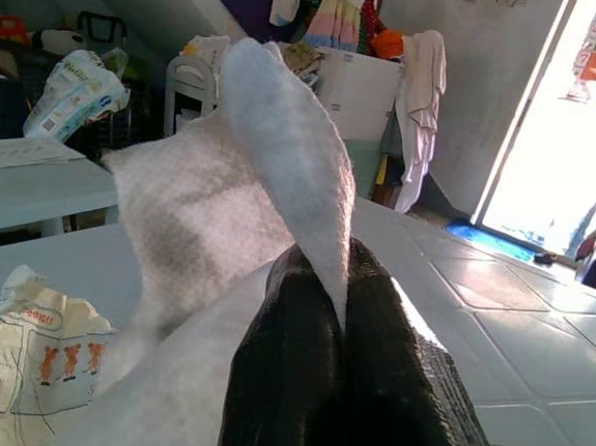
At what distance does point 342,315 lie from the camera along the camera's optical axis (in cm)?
6.6

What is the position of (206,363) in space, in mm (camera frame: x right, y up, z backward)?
(-20, -30, -89)

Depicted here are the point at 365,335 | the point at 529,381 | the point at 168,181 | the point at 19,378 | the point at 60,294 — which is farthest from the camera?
the point at 529,381

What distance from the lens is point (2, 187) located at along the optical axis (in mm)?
976

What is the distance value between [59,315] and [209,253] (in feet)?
0.565

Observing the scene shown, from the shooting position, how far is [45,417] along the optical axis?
0.641 feet

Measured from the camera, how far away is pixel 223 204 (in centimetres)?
12.0

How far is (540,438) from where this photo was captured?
0.272m

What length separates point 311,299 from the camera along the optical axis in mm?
64

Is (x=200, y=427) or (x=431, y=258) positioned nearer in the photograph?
(x=200, y=427)

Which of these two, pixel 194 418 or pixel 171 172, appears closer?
pixel 194 418

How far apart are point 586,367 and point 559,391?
6.2cm

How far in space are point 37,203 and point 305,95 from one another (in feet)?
3.453

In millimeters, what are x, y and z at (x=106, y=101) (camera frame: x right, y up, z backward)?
(-686, 432, -1483)

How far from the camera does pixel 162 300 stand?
119mm

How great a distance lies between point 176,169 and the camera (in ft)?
0.378

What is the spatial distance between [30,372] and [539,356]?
0.379 meters

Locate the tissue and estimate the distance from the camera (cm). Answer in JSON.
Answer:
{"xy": [266, 148], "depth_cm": 8.0}
